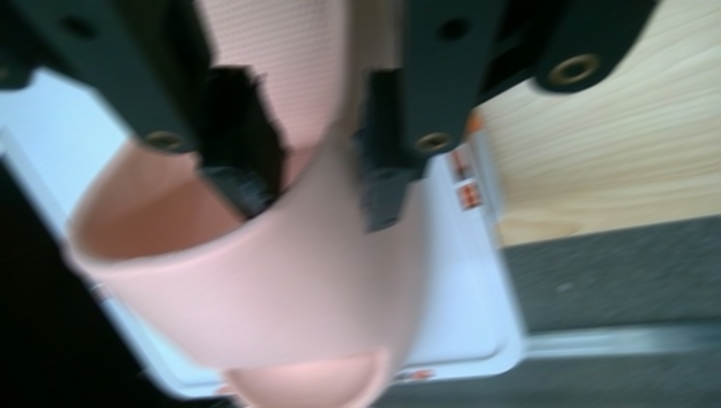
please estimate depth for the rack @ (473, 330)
6.8 in.

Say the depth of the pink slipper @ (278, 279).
4.0 in.

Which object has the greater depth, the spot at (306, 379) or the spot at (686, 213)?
The spot at (686, 213).

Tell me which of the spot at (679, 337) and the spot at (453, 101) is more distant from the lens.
The spot at (679, 337).

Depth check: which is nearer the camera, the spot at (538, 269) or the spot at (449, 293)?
The spot at (449, 293).

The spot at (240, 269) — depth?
3.7 in.

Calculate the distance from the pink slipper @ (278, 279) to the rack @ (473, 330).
4.3 in.

